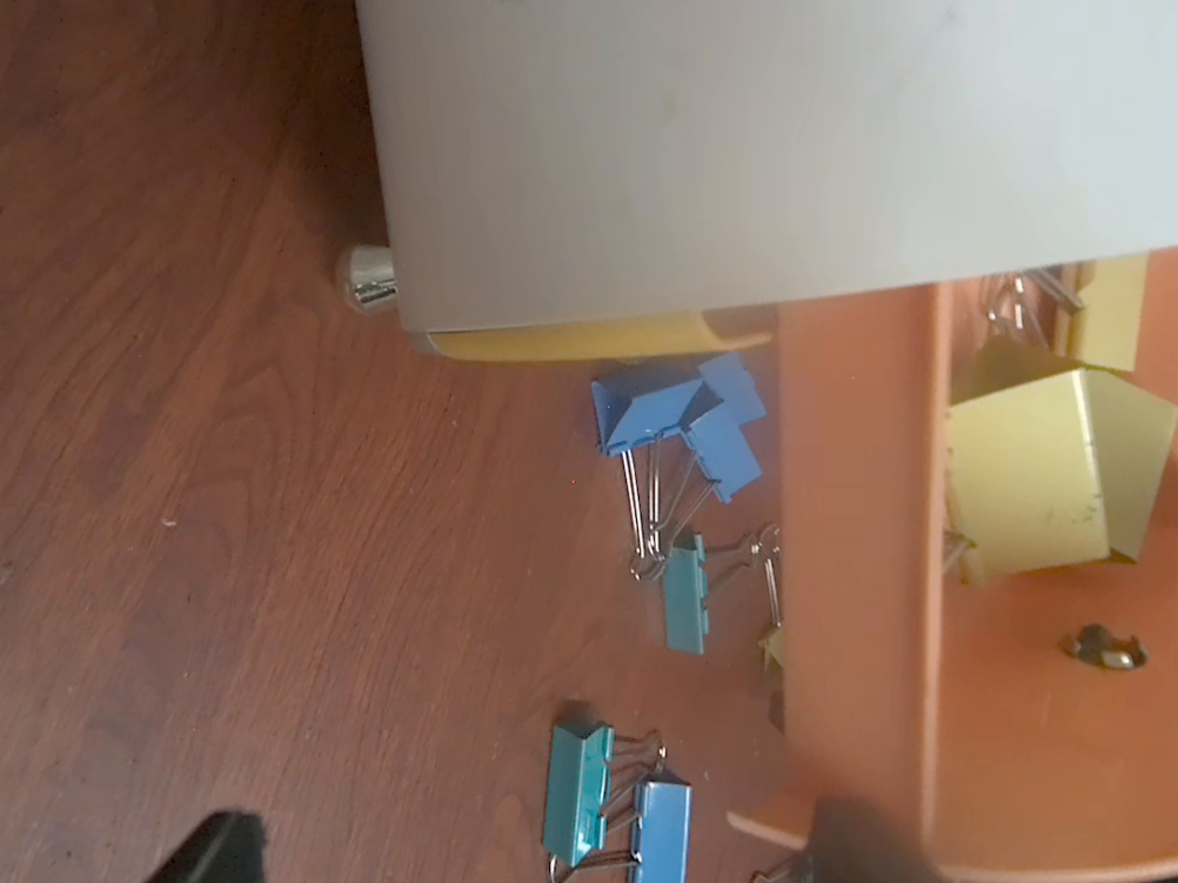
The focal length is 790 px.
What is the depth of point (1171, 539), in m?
0.237
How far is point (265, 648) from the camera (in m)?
0.262
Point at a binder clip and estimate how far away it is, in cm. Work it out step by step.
Location: (597, 764)
Opposite edges: (597, 852), (609, 725)
Size in pixels = sqrt((609 - 597)^2 + (852 - 725)^2) = 128 px
Physical size ≈ 5.4 cm
Distance from the camera = focal length * physical size / size in pixels = 790 * 5.4 / 128 = 33.3 cm
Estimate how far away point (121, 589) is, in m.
0.233
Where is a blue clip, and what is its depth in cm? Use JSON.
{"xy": [668, 798], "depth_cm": 38.6}
